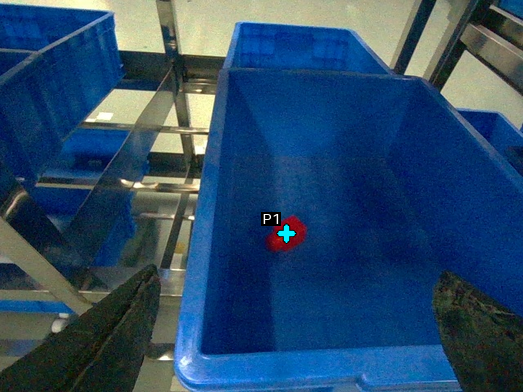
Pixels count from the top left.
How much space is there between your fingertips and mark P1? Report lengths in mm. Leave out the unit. 364
